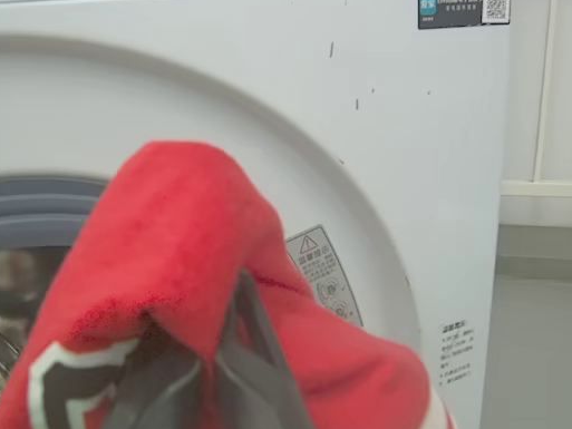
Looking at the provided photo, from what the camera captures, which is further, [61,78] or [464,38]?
[464,38]

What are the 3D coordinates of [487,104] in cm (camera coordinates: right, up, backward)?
(11.6, 6.3, -34.1)

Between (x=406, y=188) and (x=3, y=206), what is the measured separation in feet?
0.704

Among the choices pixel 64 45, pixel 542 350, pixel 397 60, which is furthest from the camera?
pixel 542 350

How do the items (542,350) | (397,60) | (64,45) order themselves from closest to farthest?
(64,45) < (397,60) < (542,350)

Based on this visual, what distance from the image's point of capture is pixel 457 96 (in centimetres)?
32.9

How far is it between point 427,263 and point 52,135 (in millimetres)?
228

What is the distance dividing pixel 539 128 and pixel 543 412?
0.947 meters

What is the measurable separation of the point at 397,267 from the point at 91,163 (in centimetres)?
19.0

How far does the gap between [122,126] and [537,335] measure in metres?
1.294

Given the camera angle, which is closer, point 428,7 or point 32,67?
point 32,67

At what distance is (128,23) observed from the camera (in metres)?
0.234

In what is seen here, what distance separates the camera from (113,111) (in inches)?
9.95

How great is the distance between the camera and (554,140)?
1.767 meters

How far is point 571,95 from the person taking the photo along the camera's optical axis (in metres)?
1.726

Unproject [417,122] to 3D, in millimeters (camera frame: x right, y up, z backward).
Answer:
(71, 50, -319)

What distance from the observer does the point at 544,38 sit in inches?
66.27

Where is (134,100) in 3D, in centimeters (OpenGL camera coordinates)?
(-7.1, 5.3, -25.5)

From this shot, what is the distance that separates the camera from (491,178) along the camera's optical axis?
35.7 centimetres

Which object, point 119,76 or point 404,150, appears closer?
point 119,76

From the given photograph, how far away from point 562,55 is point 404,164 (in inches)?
63.36

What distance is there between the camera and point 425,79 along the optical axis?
0.315 metres

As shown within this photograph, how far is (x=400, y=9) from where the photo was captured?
297 millimetres
